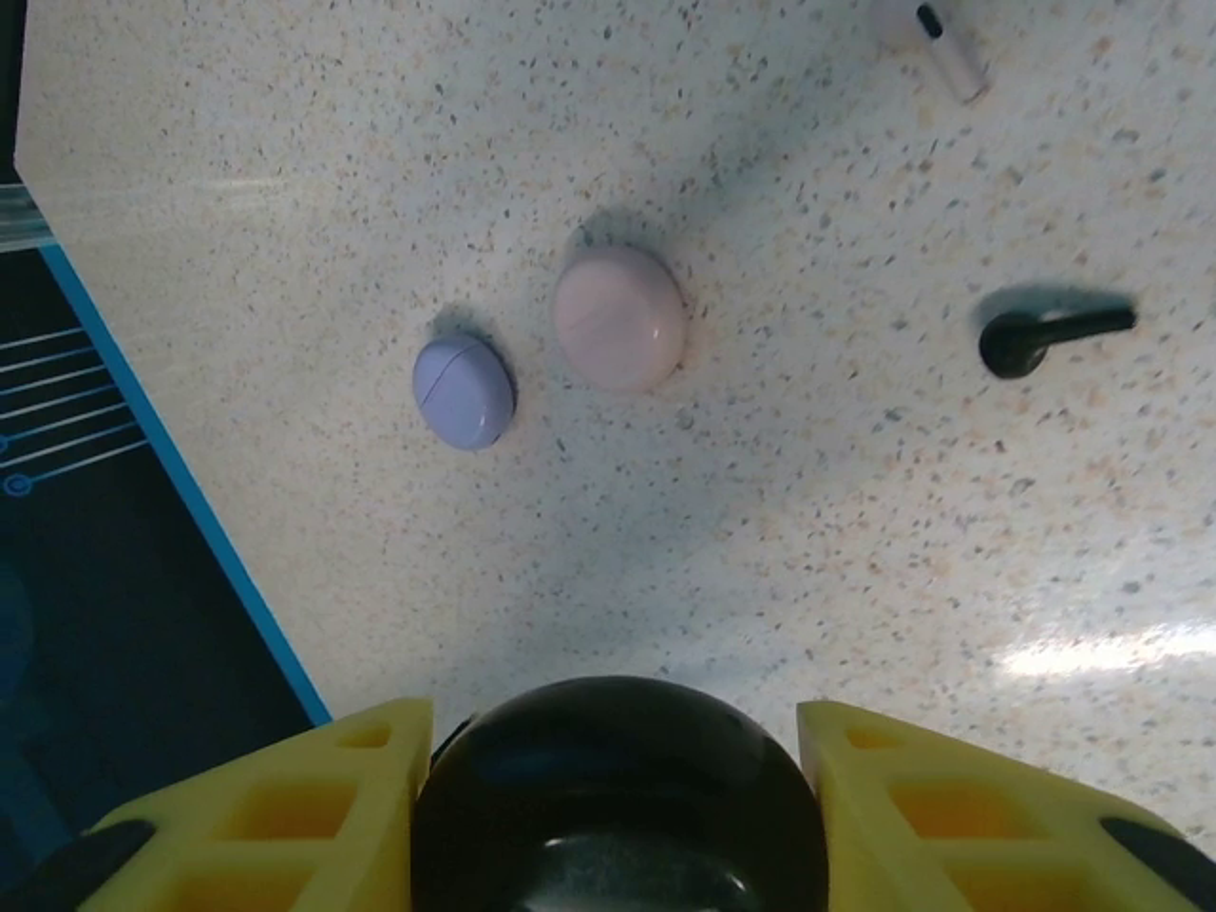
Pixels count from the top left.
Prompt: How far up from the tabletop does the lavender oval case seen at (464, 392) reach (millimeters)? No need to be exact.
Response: 22

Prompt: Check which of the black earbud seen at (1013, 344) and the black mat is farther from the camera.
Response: black mat

